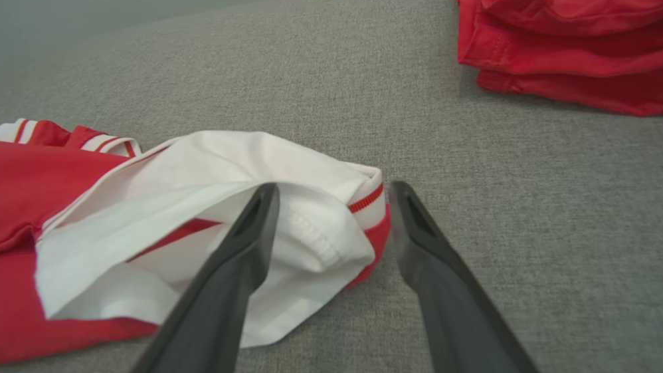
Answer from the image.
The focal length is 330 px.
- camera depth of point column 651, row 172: 14.0 centimeters
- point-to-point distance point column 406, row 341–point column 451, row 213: 5.6 centimeters
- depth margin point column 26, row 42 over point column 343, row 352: 61.9 centimeters
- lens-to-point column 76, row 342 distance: 14.0 centimeters
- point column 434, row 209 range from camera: 14.9 centimeters
